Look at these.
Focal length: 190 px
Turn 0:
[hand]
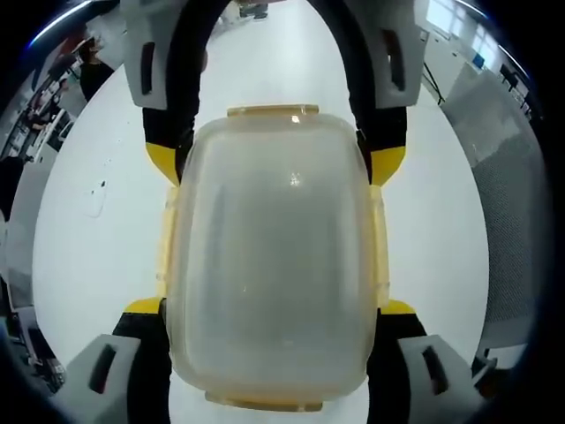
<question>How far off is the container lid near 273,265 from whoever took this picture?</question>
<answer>Roughly 14.5 cm.</answer>
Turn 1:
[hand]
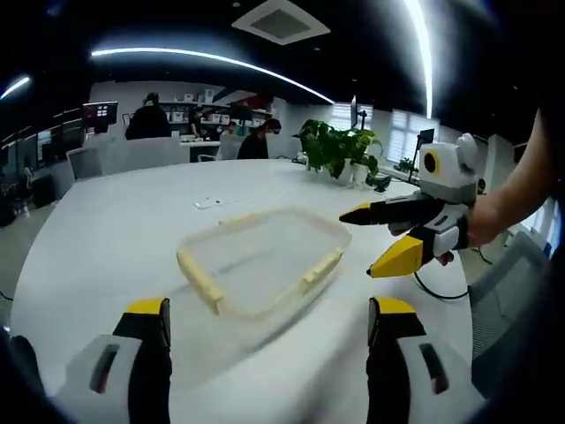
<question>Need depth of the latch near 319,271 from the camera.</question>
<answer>Estimated at 14.3 cm.</answer>
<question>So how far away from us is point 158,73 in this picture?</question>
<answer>Maybe 303.7 cm.</answer>
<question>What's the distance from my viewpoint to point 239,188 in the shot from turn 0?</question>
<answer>The camera is 15.7 cm from point 239,188 in the shot from turn 0.</answer>
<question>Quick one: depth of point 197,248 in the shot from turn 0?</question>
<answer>Depth: 14.7 cm.</answer>
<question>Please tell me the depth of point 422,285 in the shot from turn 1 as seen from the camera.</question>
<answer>The camera is 21.8 cm from point 422,285 in the shot from turn 1.</answer>
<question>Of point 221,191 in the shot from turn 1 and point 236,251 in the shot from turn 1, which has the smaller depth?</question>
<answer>Point 236,251 in the shot from turn 1, I think.</answer>
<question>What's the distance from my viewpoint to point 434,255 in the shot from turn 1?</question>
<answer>Somewhere near 11.7 cm.</answer>
